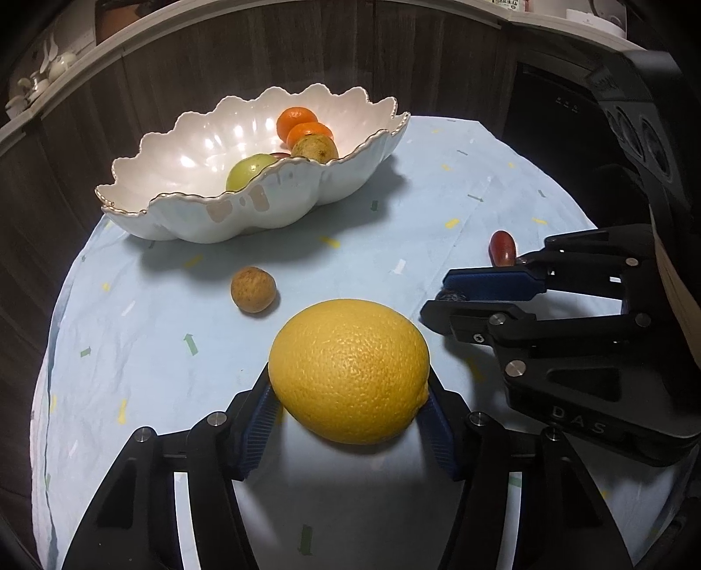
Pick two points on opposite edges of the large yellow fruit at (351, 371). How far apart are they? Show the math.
Physical size ≈ 5.4 cm
Edges: (268, 366), (428, 377)
Apparent size = √((428 - 268)² + (377 - 366)²) = 160 px
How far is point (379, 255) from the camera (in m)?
0.171
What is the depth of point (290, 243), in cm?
17.8
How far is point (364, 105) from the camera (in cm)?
23.3
